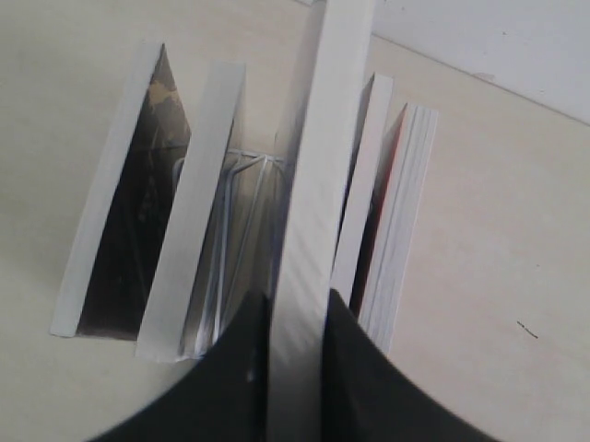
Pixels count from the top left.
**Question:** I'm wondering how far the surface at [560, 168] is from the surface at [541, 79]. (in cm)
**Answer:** About 9.3 cm.

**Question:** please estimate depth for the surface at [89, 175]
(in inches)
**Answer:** About 16.7 in.

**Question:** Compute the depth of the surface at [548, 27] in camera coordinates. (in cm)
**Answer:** About 40.9 cm.

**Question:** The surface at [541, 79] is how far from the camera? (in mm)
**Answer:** About 467 mm.

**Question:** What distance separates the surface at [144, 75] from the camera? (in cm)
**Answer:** About 22.5 cm.

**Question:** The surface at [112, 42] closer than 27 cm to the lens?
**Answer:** No.

